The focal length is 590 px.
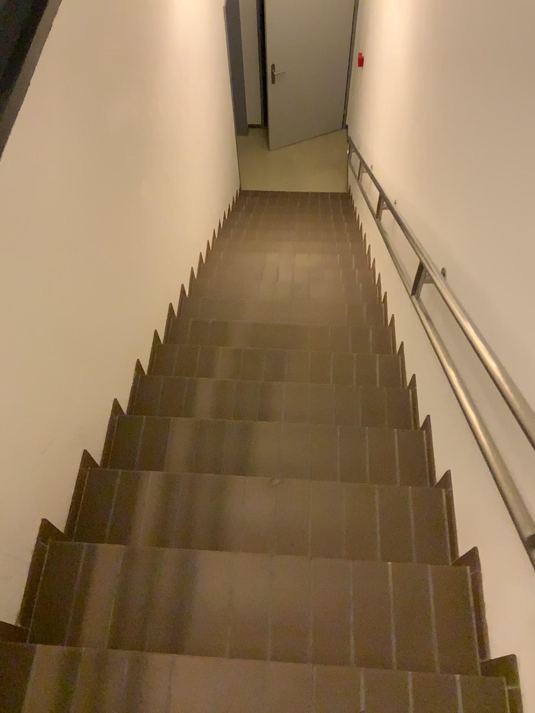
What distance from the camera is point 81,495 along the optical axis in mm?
1869

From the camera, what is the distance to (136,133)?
2.46 meters

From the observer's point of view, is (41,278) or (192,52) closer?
(41,278)

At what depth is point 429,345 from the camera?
82.8 inches

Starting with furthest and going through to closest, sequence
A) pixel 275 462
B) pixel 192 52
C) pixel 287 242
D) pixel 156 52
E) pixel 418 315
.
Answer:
1. pixel 287 242
2. pixel 192 52
3. pixel 156 52
4. pixel 418 315
5. pixel 275 462

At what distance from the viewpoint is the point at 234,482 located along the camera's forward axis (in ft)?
6.30

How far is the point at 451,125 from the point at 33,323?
144 centimetres

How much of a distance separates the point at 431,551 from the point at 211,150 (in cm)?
358

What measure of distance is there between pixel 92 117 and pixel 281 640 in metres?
1.68

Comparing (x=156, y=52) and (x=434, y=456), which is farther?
(x=156, y=52)

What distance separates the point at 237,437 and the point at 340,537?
0.58 metres

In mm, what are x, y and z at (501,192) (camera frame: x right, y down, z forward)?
(574, -384, 1440)

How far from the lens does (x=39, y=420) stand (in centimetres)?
160

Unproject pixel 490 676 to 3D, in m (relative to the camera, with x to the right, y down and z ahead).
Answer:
(0.50, 0.73, 1.31)

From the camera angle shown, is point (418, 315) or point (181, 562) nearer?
point (181, 562)

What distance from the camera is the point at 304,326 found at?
3.21 metres

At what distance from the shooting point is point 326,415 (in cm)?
240

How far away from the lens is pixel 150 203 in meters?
2.73

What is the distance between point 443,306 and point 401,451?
0.57 metres

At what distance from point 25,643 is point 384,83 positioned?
346 cm

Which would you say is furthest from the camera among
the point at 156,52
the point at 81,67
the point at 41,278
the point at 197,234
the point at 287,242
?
the point at 287,242

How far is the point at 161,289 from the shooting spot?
3043mm

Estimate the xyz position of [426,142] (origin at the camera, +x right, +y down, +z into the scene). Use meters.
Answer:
(0.63, -0.82, 2.32)
